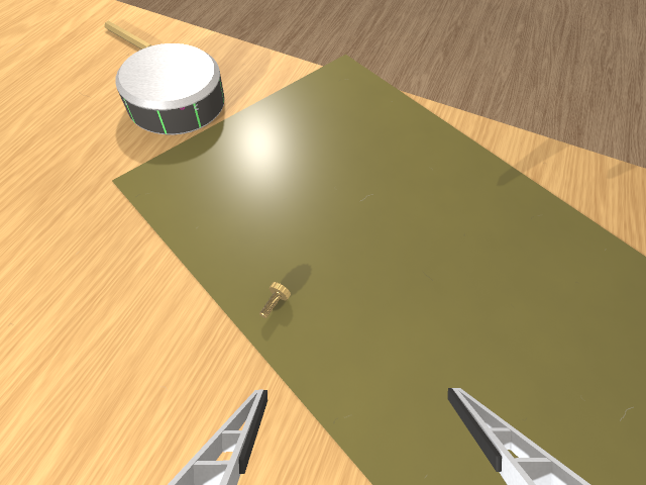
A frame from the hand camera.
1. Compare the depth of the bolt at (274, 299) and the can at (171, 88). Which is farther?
The can
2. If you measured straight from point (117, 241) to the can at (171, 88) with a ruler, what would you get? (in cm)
13.2 centimeters
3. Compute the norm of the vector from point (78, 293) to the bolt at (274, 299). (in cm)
13.1 centimeters
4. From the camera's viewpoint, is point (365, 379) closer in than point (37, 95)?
Yes
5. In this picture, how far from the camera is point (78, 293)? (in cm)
26.8 centimeters
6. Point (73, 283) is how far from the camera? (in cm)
27.1 centimeters
